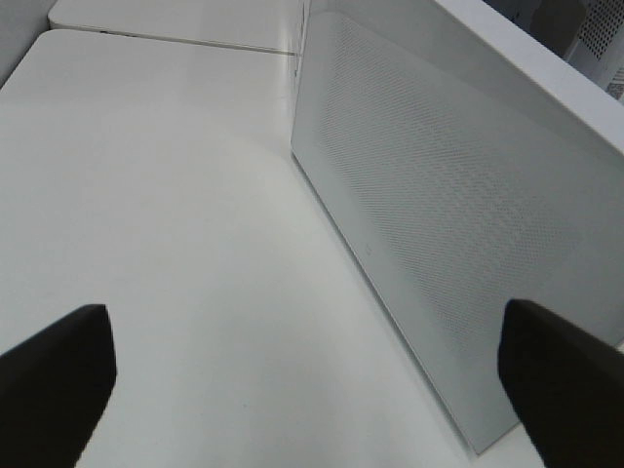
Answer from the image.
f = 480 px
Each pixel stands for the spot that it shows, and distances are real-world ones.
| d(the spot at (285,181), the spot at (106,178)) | 178mm |
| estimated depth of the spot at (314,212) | 484mm |
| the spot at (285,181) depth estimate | 507mm |
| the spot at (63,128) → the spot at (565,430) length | 547mm |
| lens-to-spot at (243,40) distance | 687mm |
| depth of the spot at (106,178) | 481mm |
